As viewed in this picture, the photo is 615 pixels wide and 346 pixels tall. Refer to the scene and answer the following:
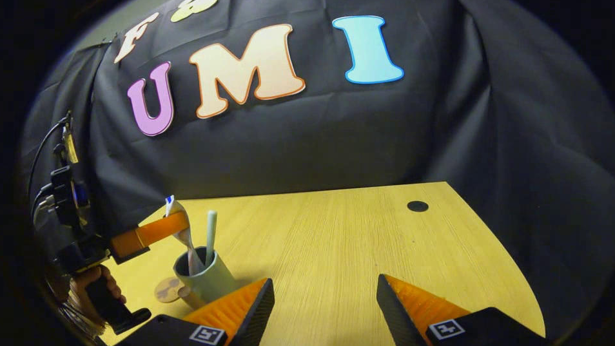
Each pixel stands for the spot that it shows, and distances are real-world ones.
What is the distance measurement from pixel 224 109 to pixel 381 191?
0.56 m

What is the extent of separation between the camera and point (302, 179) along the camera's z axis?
65.1cm

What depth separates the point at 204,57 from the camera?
512 mm

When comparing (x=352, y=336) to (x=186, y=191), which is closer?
(x=352, y=336)

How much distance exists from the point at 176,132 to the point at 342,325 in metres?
0.79

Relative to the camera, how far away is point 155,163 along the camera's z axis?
67.0 centimetres

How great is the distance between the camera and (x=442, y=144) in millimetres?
540

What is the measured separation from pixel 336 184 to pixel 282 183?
0.17 meters

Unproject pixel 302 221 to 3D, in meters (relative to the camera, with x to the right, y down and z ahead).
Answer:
(-0.014, 0.133, 0.490)

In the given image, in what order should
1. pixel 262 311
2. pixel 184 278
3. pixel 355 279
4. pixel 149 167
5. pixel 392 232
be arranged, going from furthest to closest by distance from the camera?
pixel 149 167 > pixel 392 232 > pixel 355 279 > pixel 184 278 > pixel 262 311

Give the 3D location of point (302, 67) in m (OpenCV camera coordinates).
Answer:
(-0.022, -0.345, 0.525)

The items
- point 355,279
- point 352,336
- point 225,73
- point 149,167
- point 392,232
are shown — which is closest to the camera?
point 352,336

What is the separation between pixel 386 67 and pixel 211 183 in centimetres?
72.0

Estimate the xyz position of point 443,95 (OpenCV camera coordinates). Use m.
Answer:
(0.399, -0.282, 0.481)

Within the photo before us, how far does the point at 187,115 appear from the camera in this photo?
599 mm

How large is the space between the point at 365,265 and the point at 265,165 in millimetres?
462

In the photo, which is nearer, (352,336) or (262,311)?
(262,311)

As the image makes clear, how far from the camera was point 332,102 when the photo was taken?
1.801ft

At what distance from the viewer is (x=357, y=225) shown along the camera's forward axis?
431 mm

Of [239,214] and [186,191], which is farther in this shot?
[186,191]

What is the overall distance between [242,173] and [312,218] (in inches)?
12.49

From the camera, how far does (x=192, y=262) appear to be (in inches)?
9.23

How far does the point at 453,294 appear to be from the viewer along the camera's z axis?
0.19 meters
